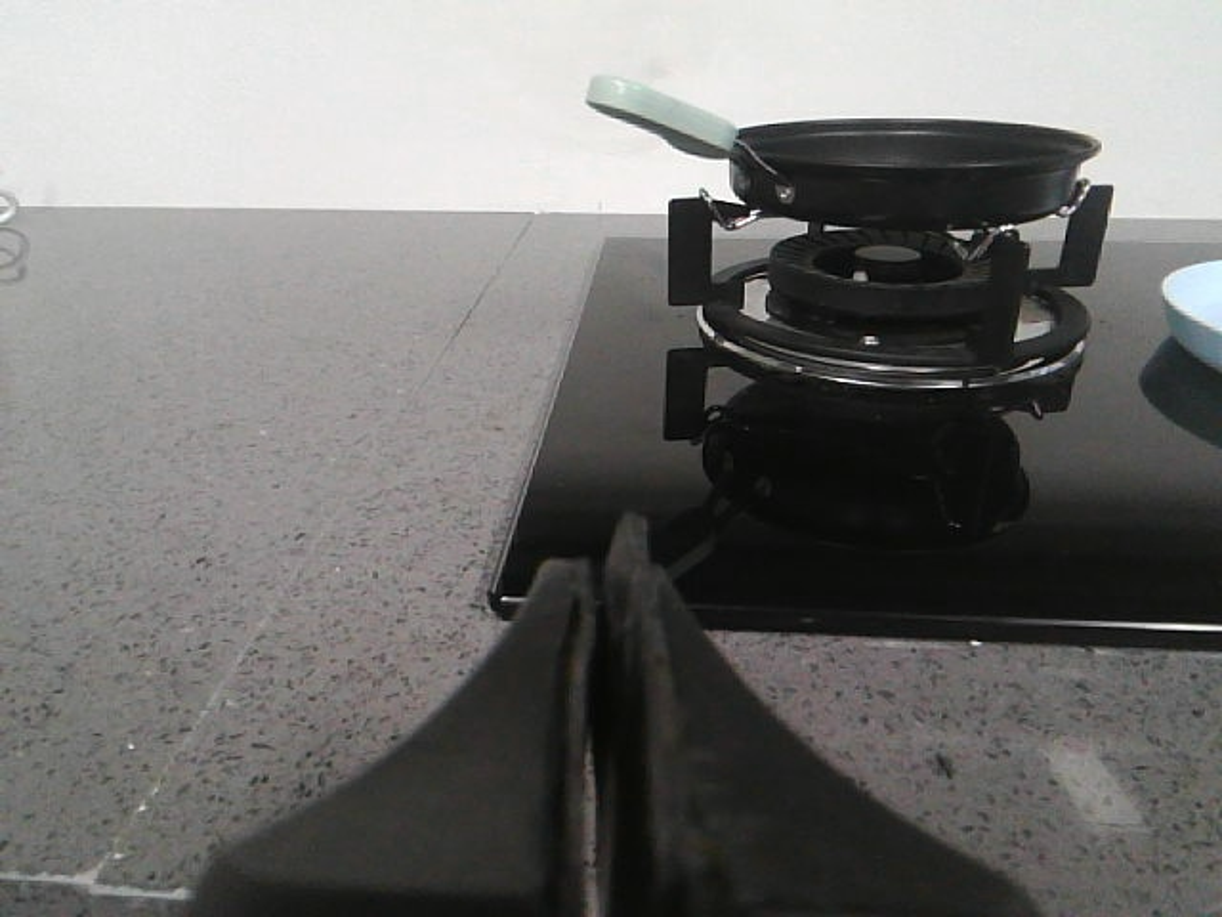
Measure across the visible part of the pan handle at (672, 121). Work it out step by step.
True size: about 6.2 cm
Endpoints: (588, 86), (733, 147)
Size in pixels = sqrt((733 - 588)^2 + (147 - 86)^2) = 157 px
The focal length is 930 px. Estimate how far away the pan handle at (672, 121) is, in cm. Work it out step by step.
Depth = focal length * true size / size in pixels = 930 * 6.2 / 157 = 36.7 cm
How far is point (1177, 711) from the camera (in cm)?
21.9
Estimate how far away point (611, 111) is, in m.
0.35
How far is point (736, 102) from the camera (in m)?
0.68
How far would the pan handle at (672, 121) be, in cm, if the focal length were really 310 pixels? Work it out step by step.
Depth = focal length * true size / size in pixels = 310 * 6.2 / 157 = 12.2 cm
